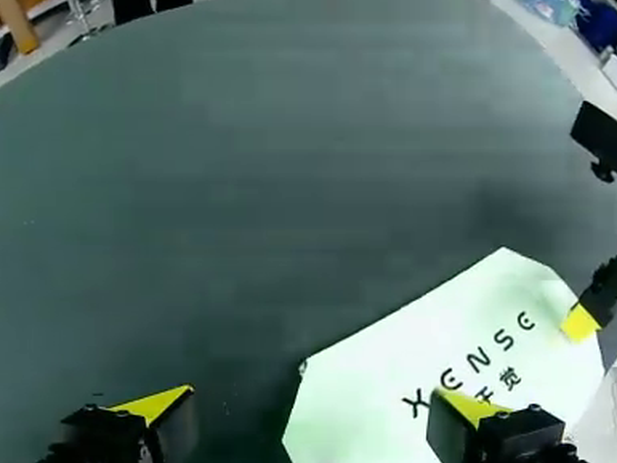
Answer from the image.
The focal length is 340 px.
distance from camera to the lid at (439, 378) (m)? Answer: 0.219 metres
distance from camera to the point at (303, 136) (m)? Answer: 0.314 metres
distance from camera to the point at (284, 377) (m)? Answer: 0.232 metres
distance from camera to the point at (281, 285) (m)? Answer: 0.258 metres
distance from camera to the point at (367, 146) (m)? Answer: 0.319 metres
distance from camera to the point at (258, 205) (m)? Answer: 0.282 metres
